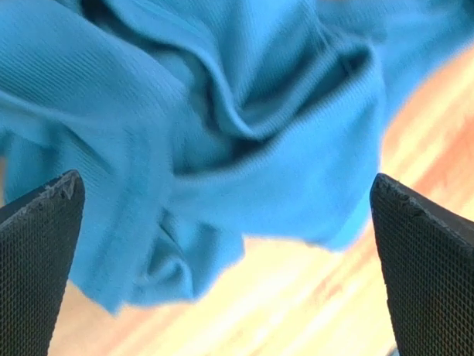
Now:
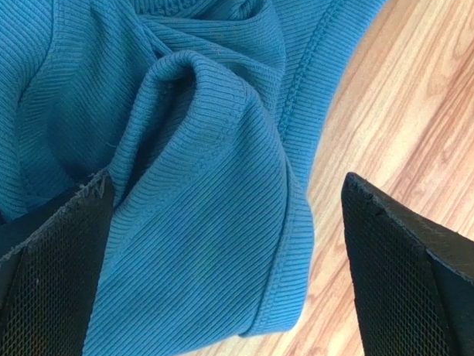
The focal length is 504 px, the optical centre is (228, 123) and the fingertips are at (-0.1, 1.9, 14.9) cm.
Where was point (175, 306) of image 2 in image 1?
[294, 197]
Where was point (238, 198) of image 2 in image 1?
[352, 146]
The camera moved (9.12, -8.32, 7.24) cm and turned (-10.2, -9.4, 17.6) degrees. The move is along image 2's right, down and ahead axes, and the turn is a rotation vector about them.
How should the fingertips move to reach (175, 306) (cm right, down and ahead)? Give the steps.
Same point in image 1: (294, 197)
Lens distortion: small
Without the rotation = (294, 197) rotated by (10.2, 9.4, -17.6) degrees = (385, 72)
Disparity in y = 72 - 306 = -234 px
Pixels from centre = 72 - 123 = -51 px
Depth = (focal length × move down - pixels from centre × move ahead) / disparity = (504 × (-8.32) - (-51) × 7.24) / (-234) = (-4193.28 - (-369.24)) / (-234) = -3824.04 / (-234) = 16.3 cm
Right of the camera = (x - centre x) × depth / focal length = (175 - 228) × 16.3 / 504 = -1.7 cm
Down from the camera = (y - centre y) × depth / focal length = (306 - 123) × 16.3 / 504 = 5.9 cm
Offset = (right, down, depth) - fingertips = (-1.7, 5.9, 16.3) - (-0.1, 1.9, 14.9) = (-1.6, 4.0, 1.4) cm
Would closing now pinch that exact spot? no
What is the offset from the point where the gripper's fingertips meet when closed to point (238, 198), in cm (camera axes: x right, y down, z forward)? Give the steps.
Same point in image 1: (352, 146)
Lens distortion: small
Without the rotation = (352, 146) rotated by (10.2, 9.4, -17.6) degrees = (433, 1)
Disparity in y = 1 - 198 = -197 px
Pixels from centre = 1 - 123 = -122 px
Depth = (focal length × move down - pixels from centre × move ahead) / disparity = (504 × (-8.32) - (-122) × 7.24) / (-197) = (-4193.28 - (-883.28)) / (-197) = -3310 / (-197) = 16.8 cm
Right of the camera = (x - centre x) × depth / focal length = (238 - 228) × 16.8 / 504 = 0.3 cm
Down from the camera = (y - centre y) × depth / focal length = (198 - 123) × 16.8 / 504 = 2.5 cm
Offset = (right, down, depth) - fingertips = (0.3, 2.5, 16.8) - (-0.1, 1.9, 14.9) = (0.4, 0.6, 1.9) cm
Would closing now pinch that exact spot? no
